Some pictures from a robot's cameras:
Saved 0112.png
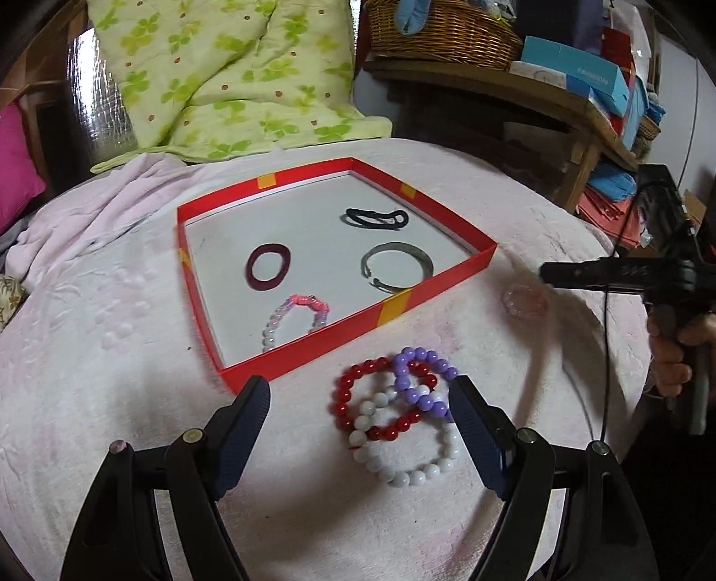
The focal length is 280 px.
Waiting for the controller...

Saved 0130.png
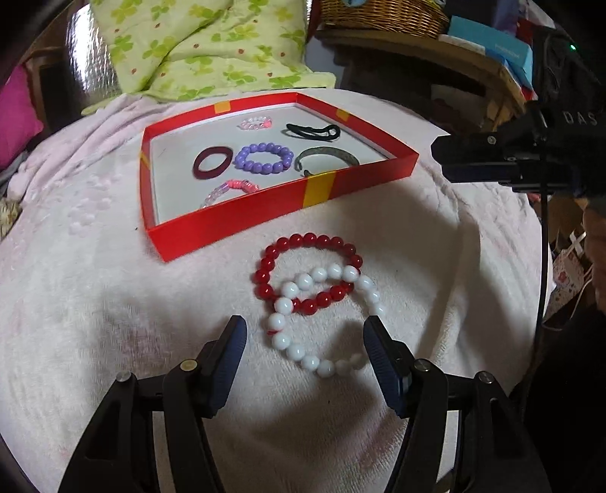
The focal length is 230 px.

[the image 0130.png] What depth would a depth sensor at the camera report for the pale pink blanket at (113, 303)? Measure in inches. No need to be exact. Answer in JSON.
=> {"estimate_in": 5}
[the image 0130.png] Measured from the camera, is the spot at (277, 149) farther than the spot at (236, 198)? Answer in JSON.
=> {"estimate": true}
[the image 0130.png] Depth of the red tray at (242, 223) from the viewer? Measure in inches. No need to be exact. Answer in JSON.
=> {"estimate_in": 6}
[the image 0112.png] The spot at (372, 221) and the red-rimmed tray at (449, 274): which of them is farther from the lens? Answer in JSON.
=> {"estimate": "spot at (372, 221)"}
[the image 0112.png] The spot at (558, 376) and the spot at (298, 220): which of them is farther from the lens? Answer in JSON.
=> {"estimate": "spot at (298, 220)"}
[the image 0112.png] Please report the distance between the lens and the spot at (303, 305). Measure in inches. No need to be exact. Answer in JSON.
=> {"estimate_in": 8}
